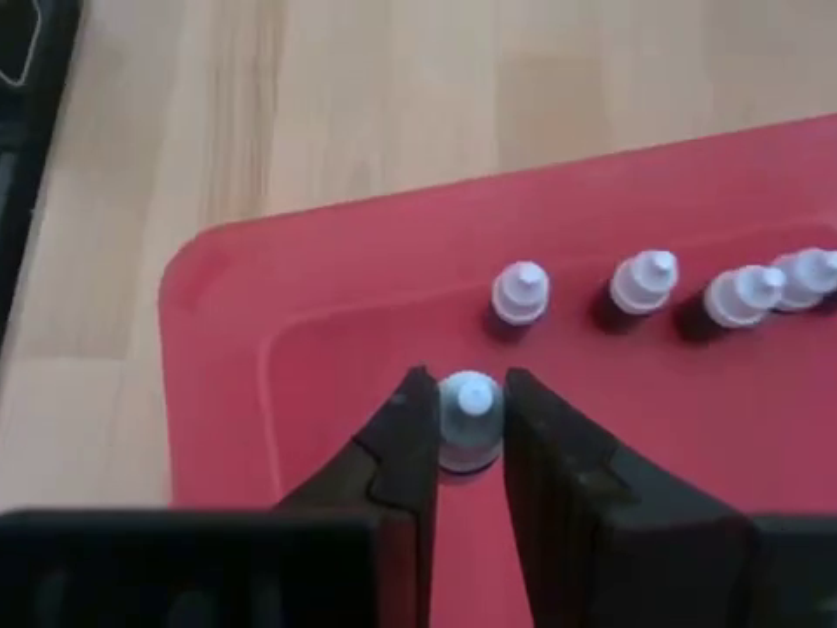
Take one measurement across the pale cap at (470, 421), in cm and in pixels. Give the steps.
Real size ≈ 1.9 cm
Edges: (470, 370), (470, 473)
Apparent size = 473 − 370 = 103 px
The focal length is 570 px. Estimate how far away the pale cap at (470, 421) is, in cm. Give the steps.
Depth = focal length × real size ÷ apparent size = 570 × 1.9 ÷ 103 = 10.5 cm
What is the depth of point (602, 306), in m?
0.212
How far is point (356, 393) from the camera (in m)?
0.203
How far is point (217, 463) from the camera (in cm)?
14.9
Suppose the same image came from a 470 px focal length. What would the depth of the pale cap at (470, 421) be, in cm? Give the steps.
Depth = focal length × real size ÷ apparent size = 470 × 1.9 ÷ 103 = 8.7 cm
